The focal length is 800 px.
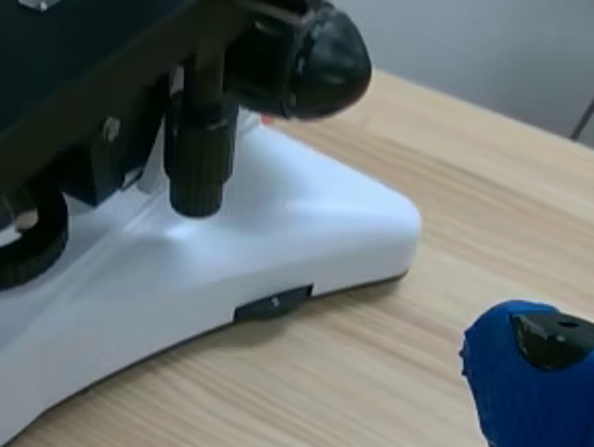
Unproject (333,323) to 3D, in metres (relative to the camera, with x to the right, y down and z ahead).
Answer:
(0.018, 0.051, 0.401)

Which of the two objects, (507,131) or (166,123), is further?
(507,131)

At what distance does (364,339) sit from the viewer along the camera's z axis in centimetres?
39.6

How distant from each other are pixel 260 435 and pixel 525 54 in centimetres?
123.1

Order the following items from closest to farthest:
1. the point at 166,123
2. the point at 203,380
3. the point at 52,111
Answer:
the point at 52,111 < the point at 166,123 < the point at 203,380

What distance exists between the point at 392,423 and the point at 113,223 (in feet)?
0.506

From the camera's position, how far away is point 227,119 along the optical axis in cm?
29.1

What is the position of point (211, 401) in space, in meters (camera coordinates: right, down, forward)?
(-0.039, 0.081, 0.356)

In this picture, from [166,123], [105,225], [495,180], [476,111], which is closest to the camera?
[166,123]

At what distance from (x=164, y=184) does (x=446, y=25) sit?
1.176 m

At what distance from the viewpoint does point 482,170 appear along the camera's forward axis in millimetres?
515

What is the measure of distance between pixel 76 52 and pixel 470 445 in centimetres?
24.7

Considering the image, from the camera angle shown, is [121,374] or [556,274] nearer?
[121,374]

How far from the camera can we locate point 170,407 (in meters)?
0.350

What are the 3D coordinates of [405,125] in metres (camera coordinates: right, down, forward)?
(0.070, -0.063, 0.540)

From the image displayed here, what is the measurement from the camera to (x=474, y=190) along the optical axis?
49.7 cm

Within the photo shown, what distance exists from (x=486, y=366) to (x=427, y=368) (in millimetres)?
280

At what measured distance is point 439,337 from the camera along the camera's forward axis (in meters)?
0.404

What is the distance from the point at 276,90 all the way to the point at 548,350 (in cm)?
20.1

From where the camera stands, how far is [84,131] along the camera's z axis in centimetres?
21.3

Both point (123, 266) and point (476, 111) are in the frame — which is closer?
point (123, 266)

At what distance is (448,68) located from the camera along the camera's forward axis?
1.483 metres

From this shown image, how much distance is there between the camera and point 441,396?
37.7 centimetres
